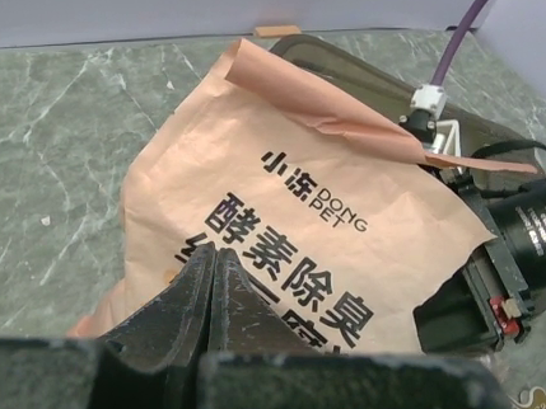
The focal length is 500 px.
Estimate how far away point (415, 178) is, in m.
0.248
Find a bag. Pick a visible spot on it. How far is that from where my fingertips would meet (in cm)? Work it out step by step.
Where the fingertips would meet: at (219, 256), depth ≈ 14.9 cm
Bag: at (273, 168), depth ≈ 25.5 cm
Ahead = object depth − fingertip depth = 25.5 − 14.9 = 10.6 cm
Right of the fingertips ≈ 2.3 cm
Down from the fingertips ≈ -3.3 cm
Distance = √(ahead² + right² + down²) = √(10.6² + 2.3² + (-3.3)²) = 11.3 cm
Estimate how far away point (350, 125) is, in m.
0.229
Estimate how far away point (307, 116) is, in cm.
23.1
